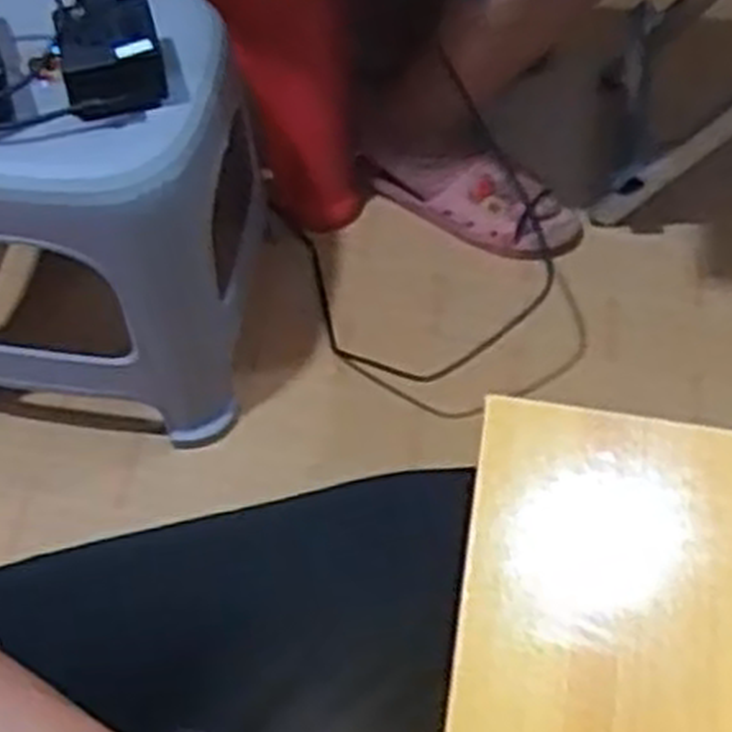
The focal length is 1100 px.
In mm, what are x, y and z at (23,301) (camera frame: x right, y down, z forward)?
(-331, -63, 1043)

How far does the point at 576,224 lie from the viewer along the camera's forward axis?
46.37 inches

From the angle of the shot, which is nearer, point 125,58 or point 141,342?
point 125,58

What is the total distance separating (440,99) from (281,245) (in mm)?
219

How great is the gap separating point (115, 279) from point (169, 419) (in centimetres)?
16.9

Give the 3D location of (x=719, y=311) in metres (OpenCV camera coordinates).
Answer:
(0.346, -0.053, 1.127)

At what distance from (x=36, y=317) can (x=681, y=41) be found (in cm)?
77.7

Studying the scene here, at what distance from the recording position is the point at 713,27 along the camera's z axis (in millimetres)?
1269

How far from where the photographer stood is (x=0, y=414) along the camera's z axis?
101.6 cm

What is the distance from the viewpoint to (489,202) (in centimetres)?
113.7

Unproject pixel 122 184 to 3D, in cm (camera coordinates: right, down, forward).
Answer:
(-18.5, -13.7, 82.5)

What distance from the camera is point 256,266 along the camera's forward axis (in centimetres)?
114.3

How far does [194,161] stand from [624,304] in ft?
1.64

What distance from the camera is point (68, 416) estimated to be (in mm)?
1020

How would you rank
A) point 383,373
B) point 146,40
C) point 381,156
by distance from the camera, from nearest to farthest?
point 146,40 < point 383,373 < point 381,156

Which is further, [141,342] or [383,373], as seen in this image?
[383,373]

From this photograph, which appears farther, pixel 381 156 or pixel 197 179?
pixel 381 156

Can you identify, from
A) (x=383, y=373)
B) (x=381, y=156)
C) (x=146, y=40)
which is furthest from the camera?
(x=381, y=156)

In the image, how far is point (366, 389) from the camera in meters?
1.01

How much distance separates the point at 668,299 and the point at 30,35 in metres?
0.66

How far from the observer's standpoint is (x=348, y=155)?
119.3 centimetres

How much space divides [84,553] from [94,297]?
618mm

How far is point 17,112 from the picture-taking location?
80.8 cm
